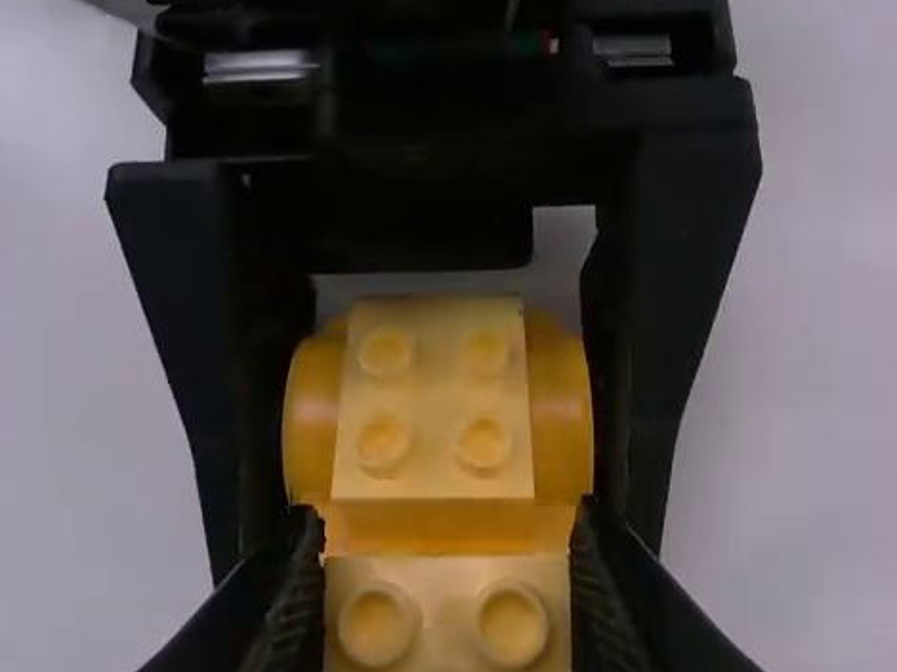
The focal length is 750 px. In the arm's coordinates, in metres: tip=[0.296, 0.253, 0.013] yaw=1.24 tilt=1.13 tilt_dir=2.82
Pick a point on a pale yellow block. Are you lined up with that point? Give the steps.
Pale yellow block: pixel (439, 638)
Where the gripper would land, going straight down: (452, 557)
Gap right in the picture ≈ -0.002 m
Gap up in the picture ≈ -0.009 m
Picture right, in the arm's axes = (cos(yaw), sin(yaw)) = (cos(1.24), sin(1.24)) = (0.325, 0.946)
Picture up, in the arm's axes = (-sin(yaw), cos(yaw)) = (-0.946, 0.325)
Move = gap right × picture right + gap up × picture up = -0.002 × (0.325, 0.946) + (-0.009) × (-0.946, 0.325) = (0.008, -0.005) m
New position = tip + move = (0.296, 0.253) + (0.008, -0.005) = (0.304, 0.248) m
Length of the move = √(0.008² + (-0.005)²) = 0.009 m
Lined up (within 0.02 m)? 0.009 < 0.02, so yes
